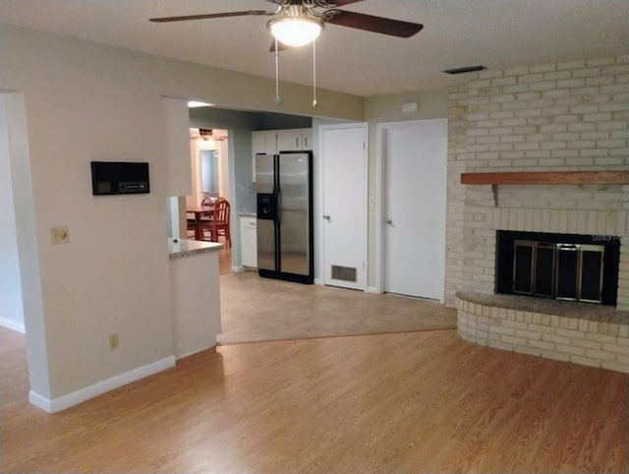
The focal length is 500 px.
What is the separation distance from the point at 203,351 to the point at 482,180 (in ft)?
8.99

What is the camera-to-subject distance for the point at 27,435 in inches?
112

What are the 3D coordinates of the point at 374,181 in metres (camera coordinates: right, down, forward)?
(0.71, -0.65, 5.87)

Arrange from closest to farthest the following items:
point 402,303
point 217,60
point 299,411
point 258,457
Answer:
point 258,457
point 299,411
point 217,60
point 402,303

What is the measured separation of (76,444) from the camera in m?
2.74

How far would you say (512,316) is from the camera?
13.3 ft

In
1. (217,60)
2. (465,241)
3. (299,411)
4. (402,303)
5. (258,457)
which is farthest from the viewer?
(402,303)

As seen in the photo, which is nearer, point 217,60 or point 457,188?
point 217,60

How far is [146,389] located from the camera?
3.42m

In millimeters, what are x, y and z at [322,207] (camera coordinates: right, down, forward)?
(106, -368, 6328)

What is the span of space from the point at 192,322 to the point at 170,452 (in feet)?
4.92

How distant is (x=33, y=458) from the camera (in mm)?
2615

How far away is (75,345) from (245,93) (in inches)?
93.4

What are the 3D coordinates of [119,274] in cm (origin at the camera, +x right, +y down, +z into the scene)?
(-134, 26, 343)

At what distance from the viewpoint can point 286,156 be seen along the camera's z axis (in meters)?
6.44

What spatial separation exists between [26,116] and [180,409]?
6.47 ft

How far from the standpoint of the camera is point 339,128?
605cm

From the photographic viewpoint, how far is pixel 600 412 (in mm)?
3033

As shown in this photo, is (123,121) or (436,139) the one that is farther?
(436,139)

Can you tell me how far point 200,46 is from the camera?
3.31 metres

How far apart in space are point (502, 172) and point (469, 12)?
1960mm

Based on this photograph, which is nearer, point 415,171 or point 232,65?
point 232,65

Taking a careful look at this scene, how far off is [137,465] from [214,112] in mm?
5027
